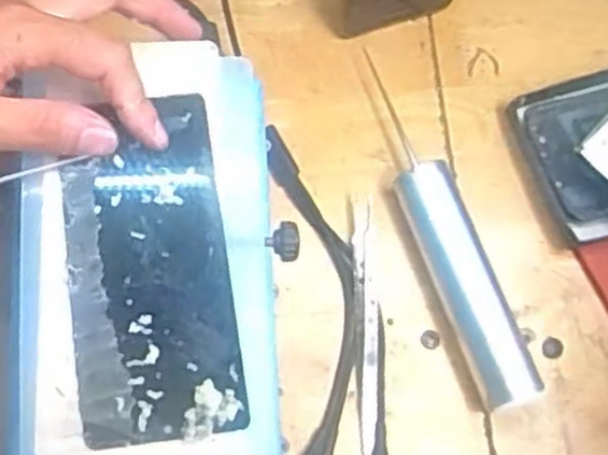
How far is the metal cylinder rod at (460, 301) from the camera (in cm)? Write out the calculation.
Edge pixels: (416, 165), (517, 402)
True size ~ 15.0 cm
Size in pixels = sqrt((517 - 416)**2 + (402 - 165)**2) = 258 px
Focal length ~ 830 px
Distance from the camera = focal length * true size / size in pixels = 830 * 15.0 / 258 = 48.3 cm
